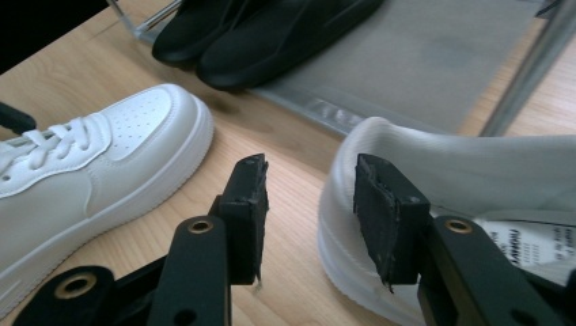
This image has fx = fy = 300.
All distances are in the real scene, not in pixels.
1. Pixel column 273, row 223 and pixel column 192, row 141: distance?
roughly 9.9 cm
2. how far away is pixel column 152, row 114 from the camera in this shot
roughly 24.1 cm
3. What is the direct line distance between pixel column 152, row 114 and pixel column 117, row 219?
roughly 9.3 cm
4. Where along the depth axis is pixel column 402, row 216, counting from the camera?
roughly 7.1 cm
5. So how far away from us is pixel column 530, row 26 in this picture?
roughly 27.6 cm
